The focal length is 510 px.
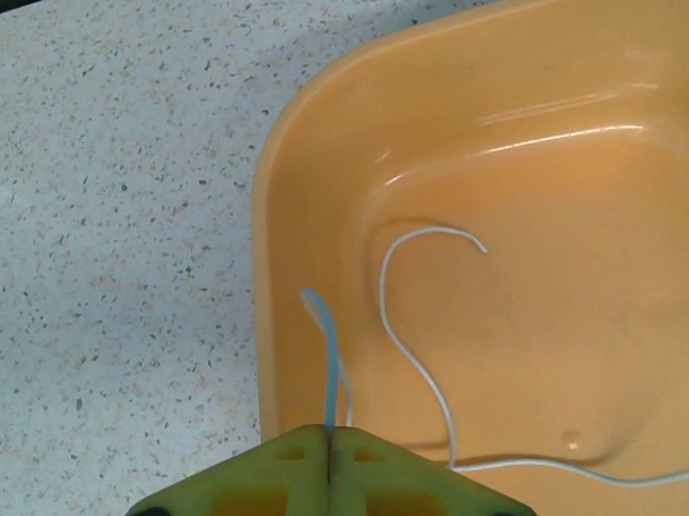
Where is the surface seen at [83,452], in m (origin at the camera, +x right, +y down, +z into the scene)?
(-0.114, 0.085, 0.216)

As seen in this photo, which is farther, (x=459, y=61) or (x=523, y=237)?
(x=523, y=237)

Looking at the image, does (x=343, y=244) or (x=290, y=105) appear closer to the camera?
(x=290, y=105)

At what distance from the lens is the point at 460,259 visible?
0.193 metres

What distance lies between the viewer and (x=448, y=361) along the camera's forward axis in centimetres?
18.4

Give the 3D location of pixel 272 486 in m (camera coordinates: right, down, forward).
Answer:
(-0.010, 0.031, 0.069)

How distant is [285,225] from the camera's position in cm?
15.6

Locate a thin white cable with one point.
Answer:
(411,356)

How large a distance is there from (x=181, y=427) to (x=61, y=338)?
0.259 ft

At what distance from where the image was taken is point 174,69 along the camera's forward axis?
26.5cm

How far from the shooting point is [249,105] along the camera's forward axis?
24.5cm

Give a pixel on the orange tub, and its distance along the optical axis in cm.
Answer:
[297,152], 15.9 cm

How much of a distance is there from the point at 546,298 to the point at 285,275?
9.4 centimetres

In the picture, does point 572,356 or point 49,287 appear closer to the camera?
point 572,356

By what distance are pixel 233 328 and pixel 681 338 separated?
0.162m

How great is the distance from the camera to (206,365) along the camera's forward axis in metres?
0.212

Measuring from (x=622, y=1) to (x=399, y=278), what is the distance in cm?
10.9

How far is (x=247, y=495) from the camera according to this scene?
0.069 metres

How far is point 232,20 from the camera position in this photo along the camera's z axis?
0.264 meters
